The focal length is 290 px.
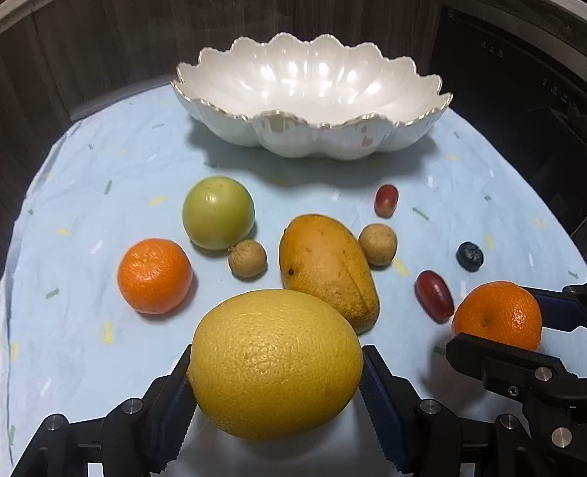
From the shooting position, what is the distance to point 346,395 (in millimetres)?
81

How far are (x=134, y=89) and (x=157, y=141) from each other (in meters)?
0.45

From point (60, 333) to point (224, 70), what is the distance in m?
0.33

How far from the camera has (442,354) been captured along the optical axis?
14.6 cm

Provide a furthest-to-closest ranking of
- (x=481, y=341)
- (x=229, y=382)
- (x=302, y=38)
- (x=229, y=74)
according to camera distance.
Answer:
(x=302, y=38) > (x=229, y=74) > (x=481, y=341) > (x=229, y=382)

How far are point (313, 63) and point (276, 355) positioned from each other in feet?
1.31

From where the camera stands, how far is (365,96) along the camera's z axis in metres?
0.34

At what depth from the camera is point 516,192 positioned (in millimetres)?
244

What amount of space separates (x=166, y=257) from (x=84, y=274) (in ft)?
0.28

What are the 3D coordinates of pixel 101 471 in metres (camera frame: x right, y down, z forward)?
(-0.104, 0.121, 0.090)

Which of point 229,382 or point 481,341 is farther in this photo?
point 481,341

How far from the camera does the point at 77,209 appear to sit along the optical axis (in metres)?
0.21

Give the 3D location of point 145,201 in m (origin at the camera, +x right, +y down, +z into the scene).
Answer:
(-0.121, -0.033, 0.216)

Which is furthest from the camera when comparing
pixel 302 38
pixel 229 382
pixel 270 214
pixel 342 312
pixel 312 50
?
pixel 302 38

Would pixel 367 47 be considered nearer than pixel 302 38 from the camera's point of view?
Yes

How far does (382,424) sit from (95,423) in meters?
0.09

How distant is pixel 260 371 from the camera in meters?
0.07

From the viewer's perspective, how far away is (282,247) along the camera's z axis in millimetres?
163

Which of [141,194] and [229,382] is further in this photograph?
[141,194]

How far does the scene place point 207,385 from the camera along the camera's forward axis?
70mm

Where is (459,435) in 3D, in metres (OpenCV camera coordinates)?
(0.045, 0.050, 0.054)

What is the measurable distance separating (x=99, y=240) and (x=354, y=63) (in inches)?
14.68

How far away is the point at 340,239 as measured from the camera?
156mm
